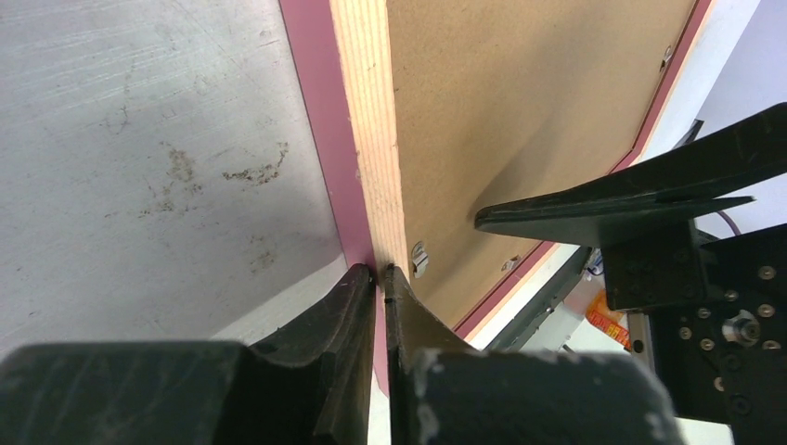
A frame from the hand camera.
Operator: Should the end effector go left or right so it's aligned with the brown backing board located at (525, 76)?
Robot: right
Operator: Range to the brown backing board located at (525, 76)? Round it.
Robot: 17 cm
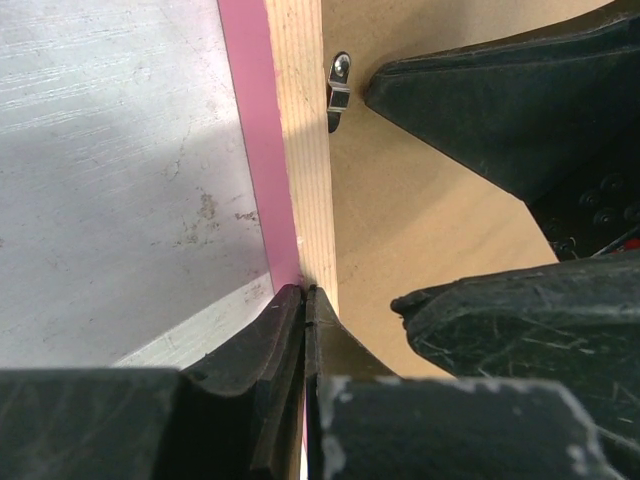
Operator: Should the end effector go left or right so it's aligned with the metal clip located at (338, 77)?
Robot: right
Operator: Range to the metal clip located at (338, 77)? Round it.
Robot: 13 cm
